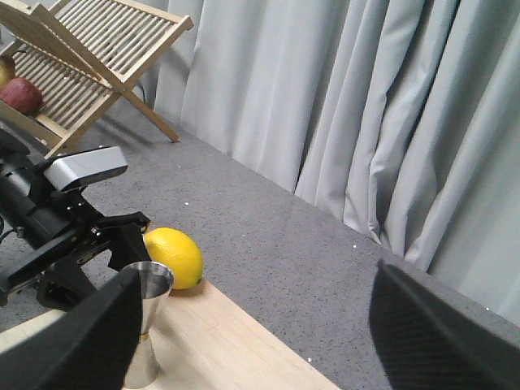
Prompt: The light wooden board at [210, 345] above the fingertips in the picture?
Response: No.

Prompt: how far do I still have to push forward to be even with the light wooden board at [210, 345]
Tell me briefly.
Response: Around 0.241 meters forward.

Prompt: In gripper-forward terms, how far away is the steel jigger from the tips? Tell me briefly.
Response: The steel jigger is 0.199 meters ahead.

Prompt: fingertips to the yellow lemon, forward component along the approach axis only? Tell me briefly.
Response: The yellow lemon: 0.310 meters.

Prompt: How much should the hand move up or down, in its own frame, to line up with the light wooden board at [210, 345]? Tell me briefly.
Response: Shift 0.237 meters down.

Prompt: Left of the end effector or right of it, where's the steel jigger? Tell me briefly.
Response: The answer is left.

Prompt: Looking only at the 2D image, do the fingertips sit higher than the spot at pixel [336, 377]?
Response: Yes.

